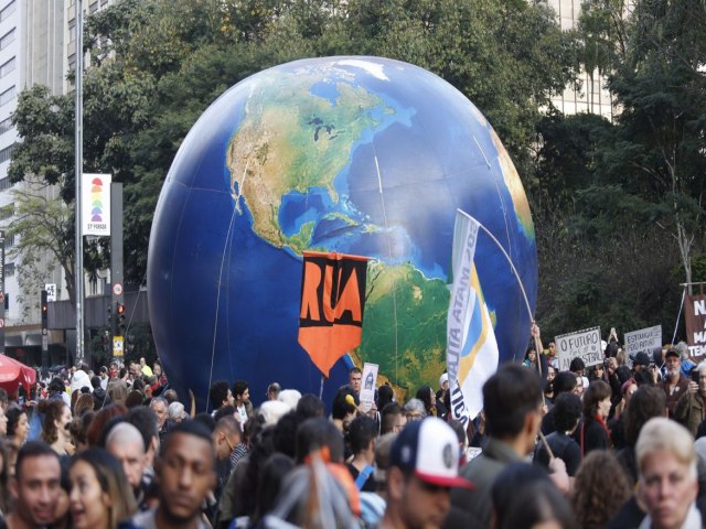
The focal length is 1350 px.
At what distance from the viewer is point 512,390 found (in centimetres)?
474

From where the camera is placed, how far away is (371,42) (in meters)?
37.2

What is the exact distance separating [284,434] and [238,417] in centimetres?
487

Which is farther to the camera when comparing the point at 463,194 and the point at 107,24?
the point at 107,24

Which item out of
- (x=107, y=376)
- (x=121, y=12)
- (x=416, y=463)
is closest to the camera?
(x=416, y=463)

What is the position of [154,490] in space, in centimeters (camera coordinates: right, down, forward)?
(-77, 89, 528)

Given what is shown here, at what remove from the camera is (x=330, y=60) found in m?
15.1

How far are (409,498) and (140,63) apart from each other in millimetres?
42909

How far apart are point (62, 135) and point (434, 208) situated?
3714 cm

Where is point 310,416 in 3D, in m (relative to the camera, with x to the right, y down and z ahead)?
(-0.21, 0.76, 6.78)

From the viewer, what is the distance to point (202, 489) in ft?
15.5

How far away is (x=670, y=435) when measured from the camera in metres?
4.52

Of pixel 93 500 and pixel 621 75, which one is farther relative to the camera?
pixel 621 75

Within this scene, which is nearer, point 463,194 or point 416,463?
point 416,463

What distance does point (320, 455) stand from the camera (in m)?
4.16

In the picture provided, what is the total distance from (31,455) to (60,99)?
45360 millimetres

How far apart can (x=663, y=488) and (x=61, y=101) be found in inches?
1838

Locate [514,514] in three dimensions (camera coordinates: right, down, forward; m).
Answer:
(0.44, 0.68, 3.66)

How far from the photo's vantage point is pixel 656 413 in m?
6.93

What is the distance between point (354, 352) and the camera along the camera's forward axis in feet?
45.1

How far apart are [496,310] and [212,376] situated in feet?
10.1

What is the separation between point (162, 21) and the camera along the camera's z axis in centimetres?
4403

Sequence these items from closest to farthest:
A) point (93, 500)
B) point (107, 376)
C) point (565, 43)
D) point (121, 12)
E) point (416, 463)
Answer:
point (416, 463) < point (93, 500) < point (107, 376) < point (565, 43) < point (121, 12)
